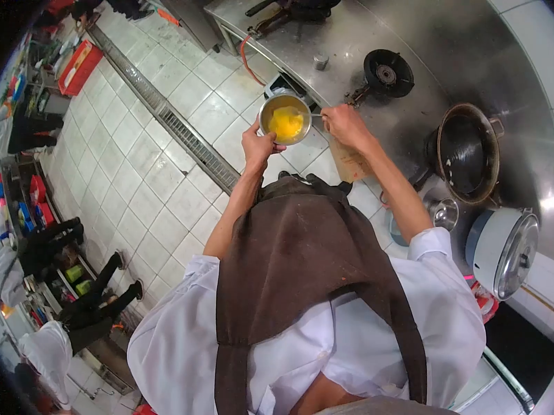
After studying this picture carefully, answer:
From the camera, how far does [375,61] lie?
643 mm

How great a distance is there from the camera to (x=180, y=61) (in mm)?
1296

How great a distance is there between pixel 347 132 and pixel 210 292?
37.2 centimetres

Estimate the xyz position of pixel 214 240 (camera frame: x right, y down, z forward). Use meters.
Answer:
(-0.132, 0.068, 0.431)

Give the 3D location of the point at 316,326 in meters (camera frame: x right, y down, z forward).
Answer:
(0.035, 0.110, 0.173)

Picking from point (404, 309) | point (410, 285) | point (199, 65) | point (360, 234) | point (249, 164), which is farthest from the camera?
point (199, 65)

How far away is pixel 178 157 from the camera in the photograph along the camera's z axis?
4.878 feet

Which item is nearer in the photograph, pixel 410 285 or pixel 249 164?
pixel 410 285

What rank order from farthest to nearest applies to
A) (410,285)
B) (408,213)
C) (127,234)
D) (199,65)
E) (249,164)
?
(127,234) > (199,65) > (249,164) > (408,213) > (410,285)

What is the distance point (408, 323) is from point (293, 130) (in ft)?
1.63

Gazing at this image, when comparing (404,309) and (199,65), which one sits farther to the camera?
(199,65)

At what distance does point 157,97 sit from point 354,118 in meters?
1.65

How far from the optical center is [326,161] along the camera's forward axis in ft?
4.74

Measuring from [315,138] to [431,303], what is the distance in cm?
136.7

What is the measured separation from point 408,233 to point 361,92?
0.61 m

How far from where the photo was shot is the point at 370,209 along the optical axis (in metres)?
1.45

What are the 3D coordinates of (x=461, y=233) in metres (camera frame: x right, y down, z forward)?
(1.005, 0.134, 0.839)

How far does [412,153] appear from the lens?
0.79m

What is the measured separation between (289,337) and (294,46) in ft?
3.22

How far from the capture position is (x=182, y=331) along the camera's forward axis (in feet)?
0.54

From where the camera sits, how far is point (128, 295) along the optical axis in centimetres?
175.0

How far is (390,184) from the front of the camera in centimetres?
38.5

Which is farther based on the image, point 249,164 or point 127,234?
point 127,234
